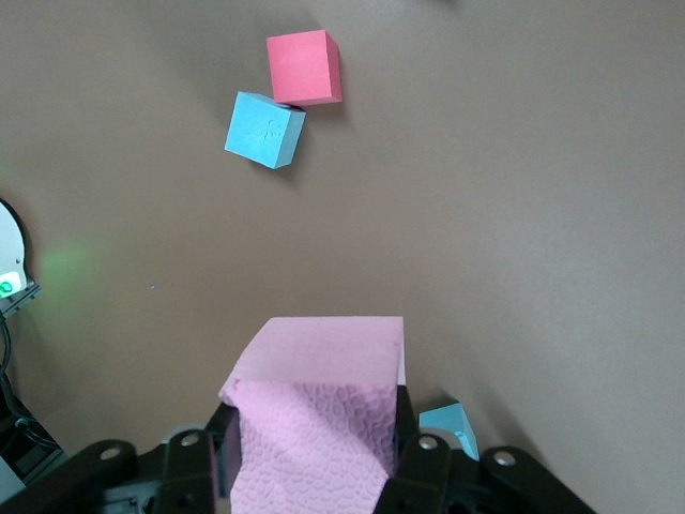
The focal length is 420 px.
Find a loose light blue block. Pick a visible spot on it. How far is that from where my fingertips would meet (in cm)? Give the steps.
Where the fingertips would meet: pixel (319, 418), depth ≈ 16.4 cm
Loose light blue block: pixel (264, 127), depth ≈ 42.6 cm
Ahead = object depth − fingertip depth = 42.6 − 16.4 = 26.2 cm
Right of the fingertips ≈ -7.3 cm
Down from the fingertips ≈ -19.9 cm
Total distance = √(ahead² + right² + down²) = √(26.2² + (-7.3)² + (-19.9)²) = 33.7 cm
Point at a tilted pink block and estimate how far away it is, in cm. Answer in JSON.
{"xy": [320, 353], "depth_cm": 15.0}
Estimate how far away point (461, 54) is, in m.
0.427
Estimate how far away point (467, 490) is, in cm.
10.4
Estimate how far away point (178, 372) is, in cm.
61.9
